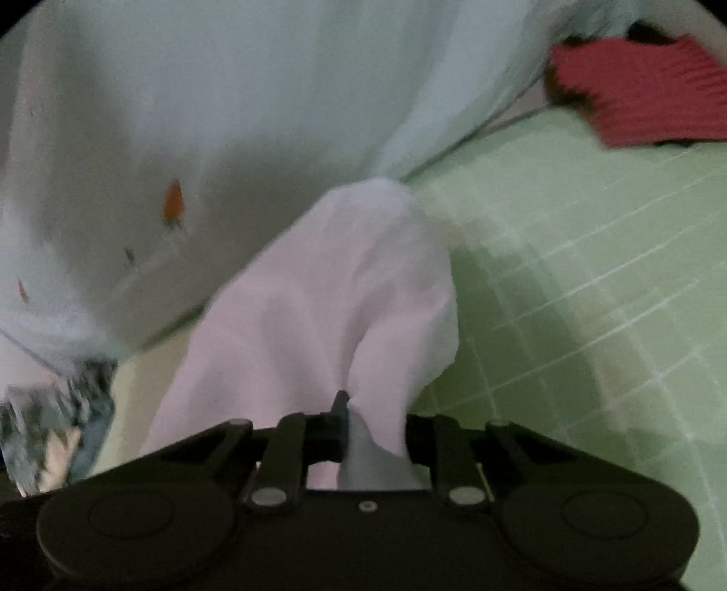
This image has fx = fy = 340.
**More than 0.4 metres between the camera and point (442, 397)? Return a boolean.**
False

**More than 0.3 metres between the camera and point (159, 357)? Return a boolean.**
True

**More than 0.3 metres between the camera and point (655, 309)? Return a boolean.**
False

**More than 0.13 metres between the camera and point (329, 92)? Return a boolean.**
True

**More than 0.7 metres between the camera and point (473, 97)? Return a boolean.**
False

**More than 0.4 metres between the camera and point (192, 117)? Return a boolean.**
False

